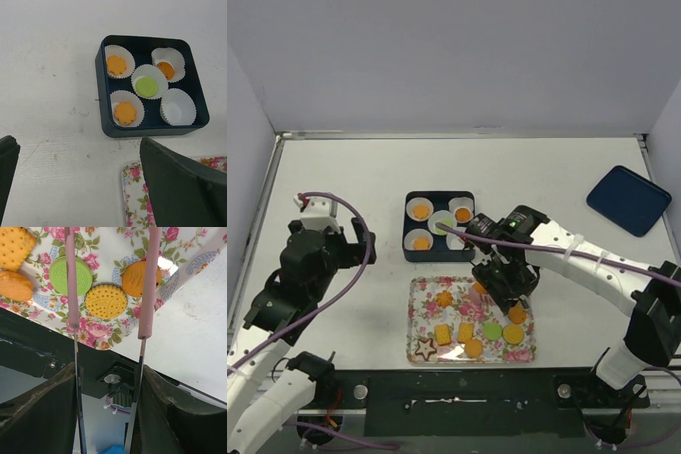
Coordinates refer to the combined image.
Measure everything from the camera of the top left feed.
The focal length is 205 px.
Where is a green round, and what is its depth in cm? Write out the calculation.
Pixel: (146, 86)
Opposite edges: (139, 79), (153, 96)
Apparent span = √((153 − 139)² + (96 − 79)²) = 22 px
Actual span ≈ 4.4 cm
Depth = focal length × actual span / apparent span = 205 × 4.4 / 22 = 41.0 cm
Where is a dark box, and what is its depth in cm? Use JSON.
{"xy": [152, 129], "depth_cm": 34.6}
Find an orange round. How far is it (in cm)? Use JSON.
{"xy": [166, 70], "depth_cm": 43.8}
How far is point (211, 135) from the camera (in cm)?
41.5
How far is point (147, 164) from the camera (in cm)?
13.0
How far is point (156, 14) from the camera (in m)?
0.501
